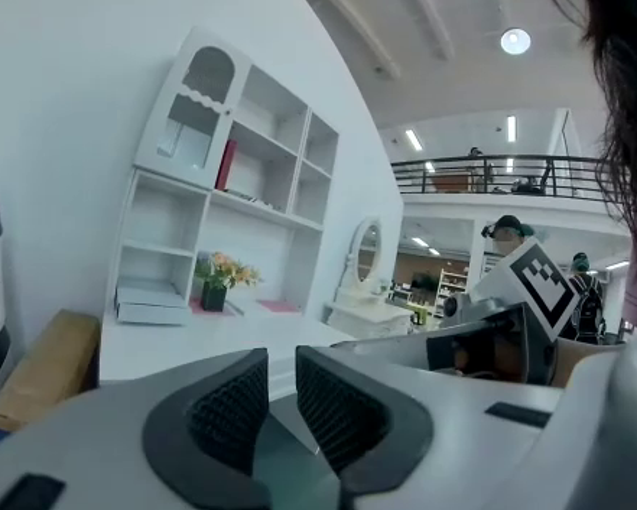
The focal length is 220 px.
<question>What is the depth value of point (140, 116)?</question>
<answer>It's roughly 61.4 cm from the lens.</answer>
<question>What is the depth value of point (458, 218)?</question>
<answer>It's roughly 389.5 cm from the lens.</answer>
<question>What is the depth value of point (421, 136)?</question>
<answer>It's roughly 445.7 cm from the lens.</answer>
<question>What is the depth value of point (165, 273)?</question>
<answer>It's roughly 84.1 cm from the lens.</answer>
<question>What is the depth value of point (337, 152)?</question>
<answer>It's roughly 126.2 cm from the lens.</answer>
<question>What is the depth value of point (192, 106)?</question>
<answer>It's roughly 60.4 cm from the lens.</answer>
